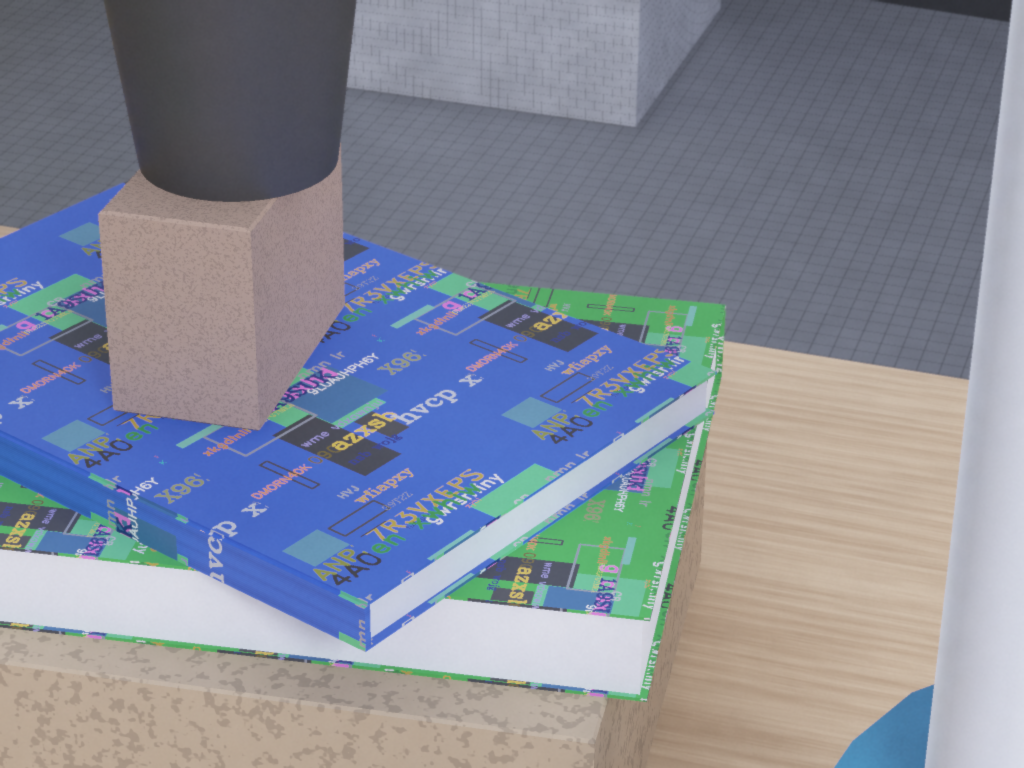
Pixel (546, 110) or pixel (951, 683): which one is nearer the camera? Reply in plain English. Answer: Pixel (951, 683), by the look of it.
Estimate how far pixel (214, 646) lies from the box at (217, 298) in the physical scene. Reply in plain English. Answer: Best guess: 3.5 inches.
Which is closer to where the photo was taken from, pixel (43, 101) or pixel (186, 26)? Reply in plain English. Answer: Pixel (186, 26) is closest.
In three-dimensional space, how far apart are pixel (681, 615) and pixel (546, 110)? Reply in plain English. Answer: Looks like 104.8 inches.
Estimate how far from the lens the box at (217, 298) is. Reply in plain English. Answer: Maybe 26.1 inches.
